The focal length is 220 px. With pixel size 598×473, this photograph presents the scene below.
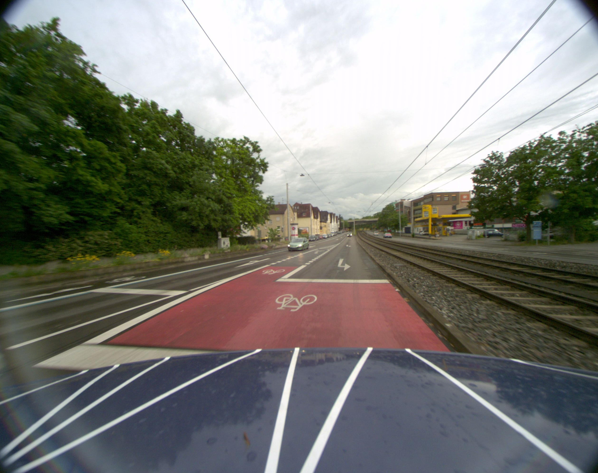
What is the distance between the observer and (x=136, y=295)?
6.66 meters

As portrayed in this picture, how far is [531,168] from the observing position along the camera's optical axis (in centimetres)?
2517

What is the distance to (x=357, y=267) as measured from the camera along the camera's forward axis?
10733 mm

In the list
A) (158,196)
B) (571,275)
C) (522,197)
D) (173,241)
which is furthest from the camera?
(522,197)

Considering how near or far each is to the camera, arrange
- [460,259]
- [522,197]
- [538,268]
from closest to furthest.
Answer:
[538,268], [460,259], [522,197]

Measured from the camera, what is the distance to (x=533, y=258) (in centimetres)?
1203

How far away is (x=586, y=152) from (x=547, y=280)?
24.5m

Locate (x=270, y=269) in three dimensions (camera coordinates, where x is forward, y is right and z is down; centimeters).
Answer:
(1137, -150, 174)

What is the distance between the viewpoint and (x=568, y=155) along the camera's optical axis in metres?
22.0

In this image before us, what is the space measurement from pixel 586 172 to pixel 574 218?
176 inches

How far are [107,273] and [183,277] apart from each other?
3.44m

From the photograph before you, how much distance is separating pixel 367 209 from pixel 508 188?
17.9 meters

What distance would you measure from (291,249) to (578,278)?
1961 centimetres

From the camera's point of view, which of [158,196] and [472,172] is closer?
[158,196]

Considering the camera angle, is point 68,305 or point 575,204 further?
point 575,204

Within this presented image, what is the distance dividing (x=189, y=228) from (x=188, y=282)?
1367cm

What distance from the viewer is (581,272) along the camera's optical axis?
8658mm

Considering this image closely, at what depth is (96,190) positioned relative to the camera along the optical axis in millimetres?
12362

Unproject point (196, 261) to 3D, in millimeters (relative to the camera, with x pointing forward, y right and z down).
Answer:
(14972, -7186, 1736)

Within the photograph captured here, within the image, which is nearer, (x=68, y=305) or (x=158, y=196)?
(x=68, y=305)

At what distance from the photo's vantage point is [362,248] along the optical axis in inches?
905

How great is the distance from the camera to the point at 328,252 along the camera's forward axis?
20209 millimetres

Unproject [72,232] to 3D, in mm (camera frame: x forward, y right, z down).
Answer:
(12534, -13248, -242)
